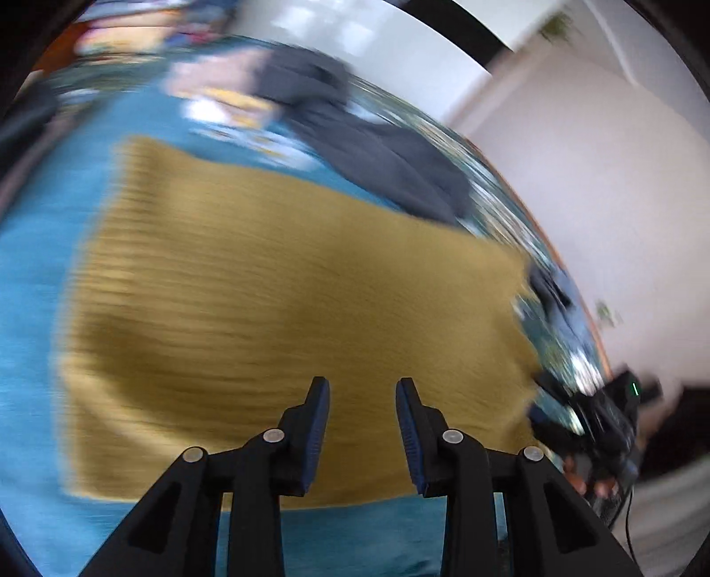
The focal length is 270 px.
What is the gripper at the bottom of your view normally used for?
It is normally used for grasping and holding objects.

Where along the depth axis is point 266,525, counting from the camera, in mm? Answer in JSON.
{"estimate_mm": 43}

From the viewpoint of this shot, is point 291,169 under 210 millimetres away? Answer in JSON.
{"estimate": false}

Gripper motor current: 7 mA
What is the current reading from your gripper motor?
My gripper motor current reads 7 mA.

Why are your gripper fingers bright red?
They aren't red; they're black.

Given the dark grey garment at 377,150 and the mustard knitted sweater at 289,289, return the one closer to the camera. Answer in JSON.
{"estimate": "mustard knitted sweater"}

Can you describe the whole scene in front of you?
A mustard-coloured ribbed fabric item is spread out on a blue surface, with my two black gripper fingers in front of it. Behind it are a dark grey garment and some other fabric items, and a pale wall is on the right. At the right edge there is also a black device with a small green light.

